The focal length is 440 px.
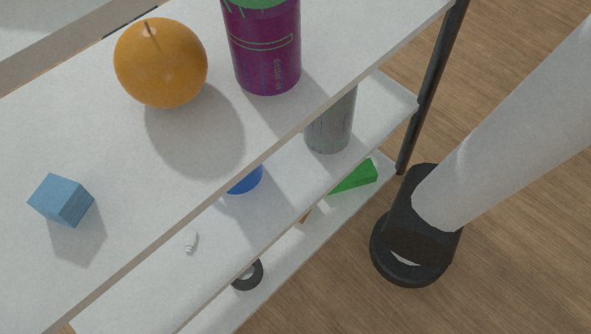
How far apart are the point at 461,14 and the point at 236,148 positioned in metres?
0.296

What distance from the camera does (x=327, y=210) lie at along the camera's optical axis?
73.9cm

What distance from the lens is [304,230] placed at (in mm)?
722

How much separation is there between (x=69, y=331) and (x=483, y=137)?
2.070ft

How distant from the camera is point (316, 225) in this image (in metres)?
0.726

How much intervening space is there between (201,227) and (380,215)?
13.22 inches

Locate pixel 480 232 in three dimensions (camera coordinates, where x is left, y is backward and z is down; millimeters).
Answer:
(-308, -725, 110)

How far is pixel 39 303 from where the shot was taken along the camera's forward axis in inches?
12.05

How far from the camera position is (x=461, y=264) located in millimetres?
699

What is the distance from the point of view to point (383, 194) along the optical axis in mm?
765

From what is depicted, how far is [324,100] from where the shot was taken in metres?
0.389

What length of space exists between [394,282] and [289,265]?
0.541ft

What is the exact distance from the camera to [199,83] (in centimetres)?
36.3

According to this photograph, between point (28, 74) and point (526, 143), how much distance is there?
0.344 m

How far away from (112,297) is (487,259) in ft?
1.811

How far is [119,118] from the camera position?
1.259 ft

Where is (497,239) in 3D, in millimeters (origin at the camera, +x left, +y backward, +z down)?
(-335, -718, 120)

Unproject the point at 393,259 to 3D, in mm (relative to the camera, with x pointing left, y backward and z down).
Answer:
(-150, -671, 141)
